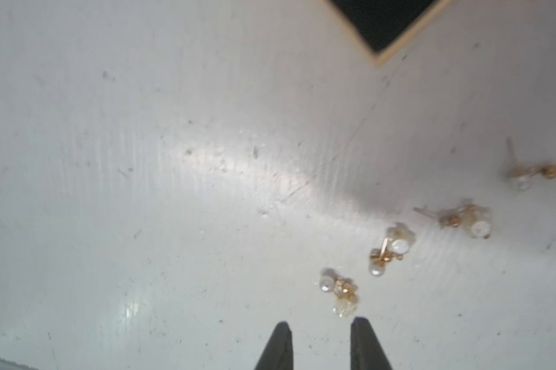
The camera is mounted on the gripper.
claw tip to the pearl earring at (x=397, y=243) distance (centimeters): 6
